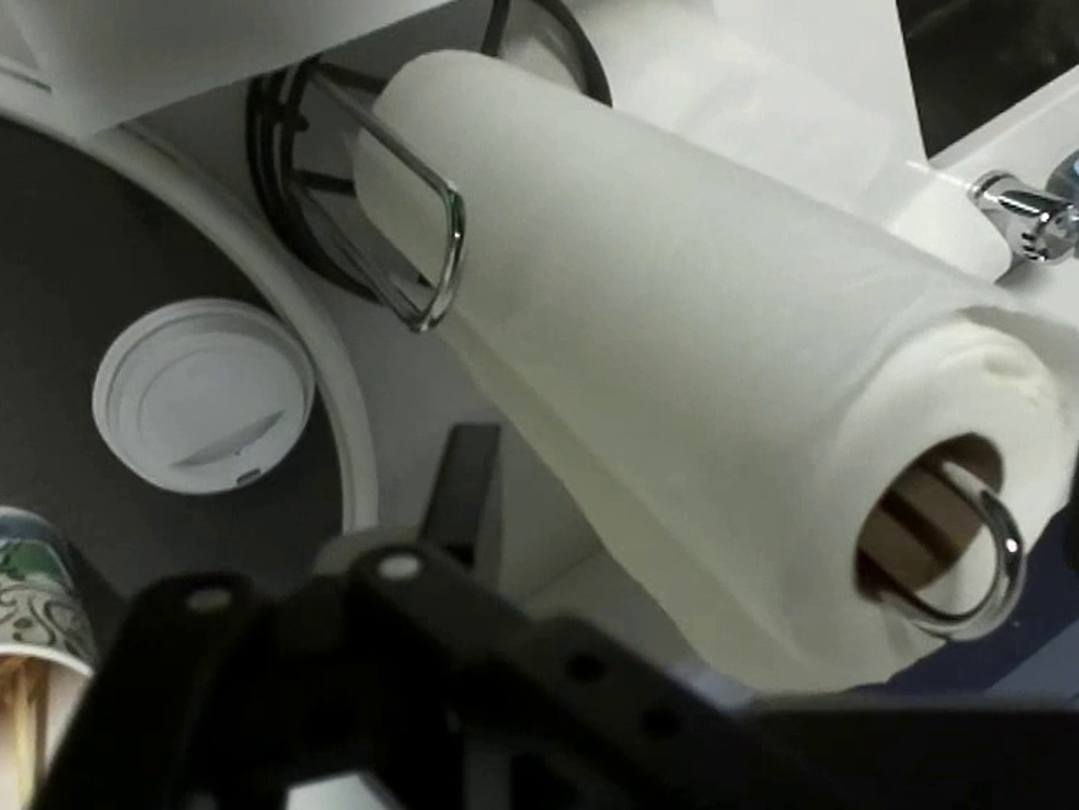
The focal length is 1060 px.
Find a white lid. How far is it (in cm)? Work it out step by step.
Pixel: (205, 394)
Edge pixels: (129, 469), (279, 320)
Size in the image = √((279 - 129)² + (469 - 320)²) = 211 px
Physical size ≈ 9.0 cm
Depth = focal length × physical size / size in the image = 1060 × 9.0 / 211 = 45.2 cm
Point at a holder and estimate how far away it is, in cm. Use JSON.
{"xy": [272, 159], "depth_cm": 44.7}
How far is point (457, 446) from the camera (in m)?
0.148
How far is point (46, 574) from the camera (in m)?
0.412
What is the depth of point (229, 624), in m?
0.103
